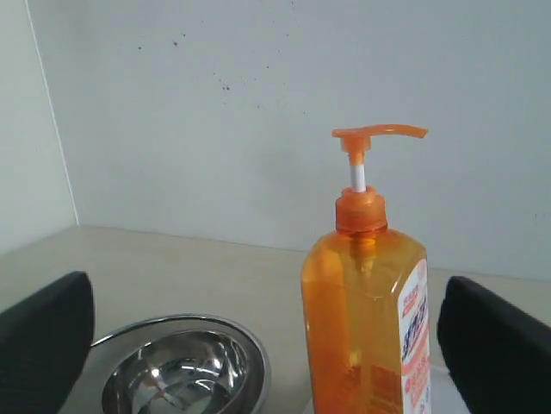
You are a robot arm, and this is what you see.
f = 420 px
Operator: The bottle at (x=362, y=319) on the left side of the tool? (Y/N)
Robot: N
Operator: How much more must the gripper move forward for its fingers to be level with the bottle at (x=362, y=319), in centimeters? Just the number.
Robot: 13.3
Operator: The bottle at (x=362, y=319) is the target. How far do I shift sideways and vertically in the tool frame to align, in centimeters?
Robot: right: 6.1 and down: 10.9
